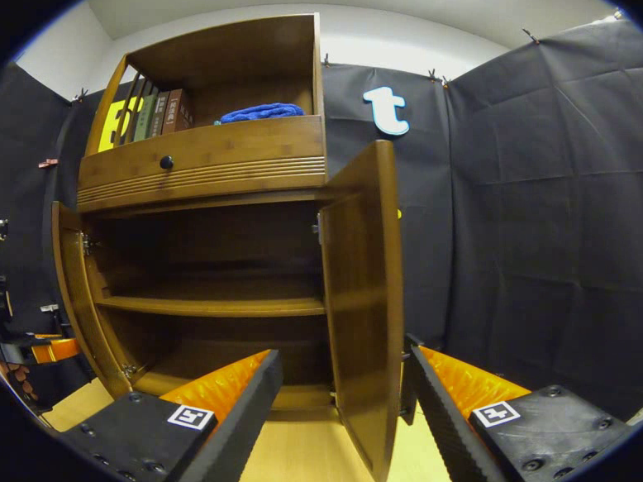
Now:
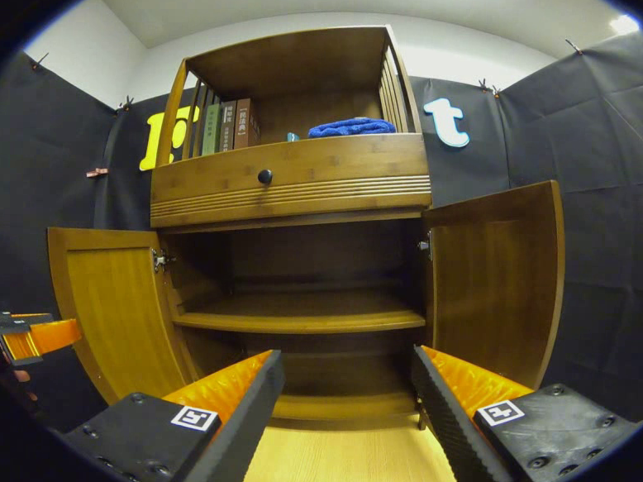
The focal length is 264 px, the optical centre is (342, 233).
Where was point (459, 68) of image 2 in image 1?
[408, 58]
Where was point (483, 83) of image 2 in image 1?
[432, 74]
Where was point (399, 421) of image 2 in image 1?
[320, 414]
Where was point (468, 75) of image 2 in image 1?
[420, 66]
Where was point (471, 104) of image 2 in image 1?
[417, 94]
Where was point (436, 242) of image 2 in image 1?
[322, 224]
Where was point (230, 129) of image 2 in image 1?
[160, 119]
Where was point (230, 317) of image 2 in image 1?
[147, 301]
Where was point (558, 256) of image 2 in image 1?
[390, 230]
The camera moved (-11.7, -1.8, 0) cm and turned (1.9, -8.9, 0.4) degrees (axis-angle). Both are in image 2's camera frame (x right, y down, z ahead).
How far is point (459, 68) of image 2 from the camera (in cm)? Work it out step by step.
Same point in image 1: (408, 58)
Lens distortion: too large to triangulate
Estimated depth: about 108.8 cm
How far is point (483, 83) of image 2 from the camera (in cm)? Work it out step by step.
Same point in image 1: (432, 74)
Lens distortion: too large to triangulate
Estimated depth: about 108.6 cm
